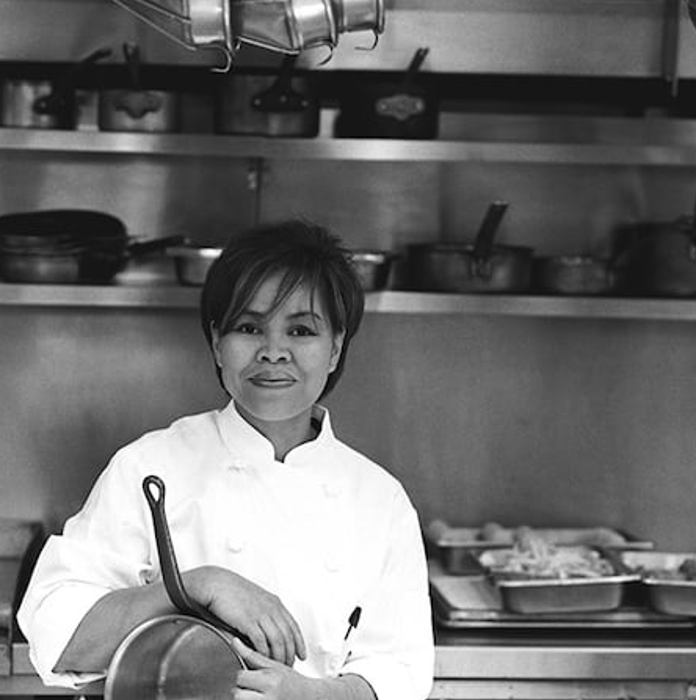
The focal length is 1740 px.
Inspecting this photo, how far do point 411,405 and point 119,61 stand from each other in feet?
3.60

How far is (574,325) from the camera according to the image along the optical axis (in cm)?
433

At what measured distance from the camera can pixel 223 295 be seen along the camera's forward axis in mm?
2768

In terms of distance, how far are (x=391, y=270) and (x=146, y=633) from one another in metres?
1.87

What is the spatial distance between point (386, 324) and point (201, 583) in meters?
2.08

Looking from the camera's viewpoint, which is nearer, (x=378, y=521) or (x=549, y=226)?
(x=378, y=521)

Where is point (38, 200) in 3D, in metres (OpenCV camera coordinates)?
(-0.75, -0.36, 4.23)

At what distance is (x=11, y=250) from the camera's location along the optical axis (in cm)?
380

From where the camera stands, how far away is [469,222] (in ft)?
14.2

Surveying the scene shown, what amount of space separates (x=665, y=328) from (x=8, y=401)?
163cm

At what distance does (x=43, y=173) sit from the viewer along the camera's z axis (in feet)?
13.9

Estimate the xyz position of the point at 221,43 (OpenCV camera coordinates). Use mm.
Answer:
(-119, -289, 1641)

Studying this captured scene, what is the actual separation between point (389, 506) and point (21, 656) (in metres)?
0.99

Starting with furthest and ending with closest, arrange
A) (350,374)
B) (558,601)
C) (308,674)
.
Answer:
(350,374)
(558,601)
(308,674)

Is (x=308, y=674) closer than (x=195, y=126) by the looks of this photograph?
Yes

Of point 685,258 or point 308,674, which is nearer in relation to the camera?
point 308,674

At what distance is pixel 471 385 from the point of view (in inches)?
170

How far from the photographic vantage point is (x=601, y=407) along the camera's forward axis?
4345mm

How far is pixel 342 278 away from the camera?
2.80 meters

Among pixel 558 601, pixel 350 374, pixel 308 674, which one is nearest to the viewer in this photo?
pixel 308 674

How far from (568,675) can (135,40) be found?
1.80 meters

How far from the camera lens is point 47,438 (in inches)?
168

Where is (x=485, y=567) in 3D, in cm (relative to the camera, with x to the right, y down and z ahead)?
(30, 48, 386)
